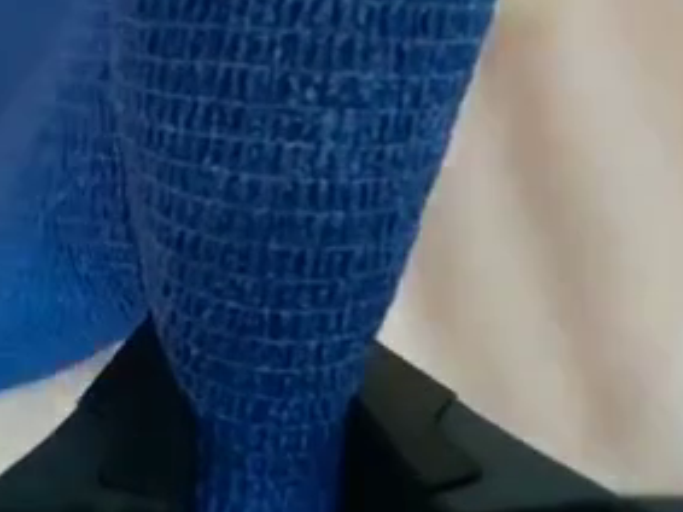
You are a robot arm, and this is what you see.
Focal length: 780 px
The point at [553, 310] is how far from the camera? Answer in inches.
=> Around 9.4 inches.
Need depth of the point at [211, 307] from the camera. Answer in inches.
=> Around 2.9 inches.
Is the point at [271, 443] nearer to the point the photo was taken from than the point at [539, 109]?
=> Yes.
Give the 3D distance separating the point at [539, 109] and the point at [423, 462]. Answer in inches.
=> Around 7.5 inches.
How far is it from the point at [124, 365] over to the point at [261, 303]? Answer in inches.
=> Around 0.7 inches.
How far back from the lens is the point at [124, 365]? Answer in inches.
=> Around 3.2 inches.
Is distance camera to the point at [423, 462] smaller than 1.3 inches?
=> No.
